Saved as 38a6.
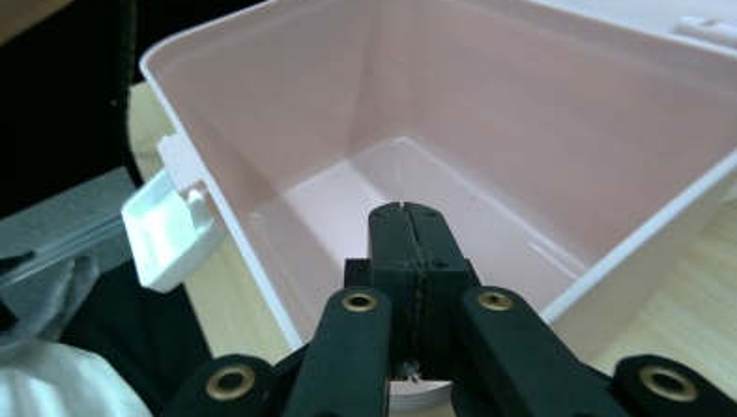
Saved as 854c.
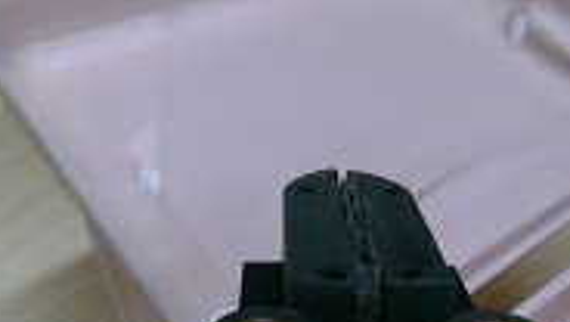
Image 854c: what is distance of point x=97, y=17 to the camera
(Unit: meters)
That's 0.231 m.
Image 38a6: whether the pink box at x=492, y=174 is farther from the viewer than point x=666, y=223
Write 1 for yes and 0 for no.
1
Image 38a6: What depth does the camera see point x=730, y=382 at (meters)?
0.178 m from the camera.
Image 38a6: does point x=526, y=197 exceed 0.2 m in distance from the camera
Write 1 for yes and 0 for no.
1
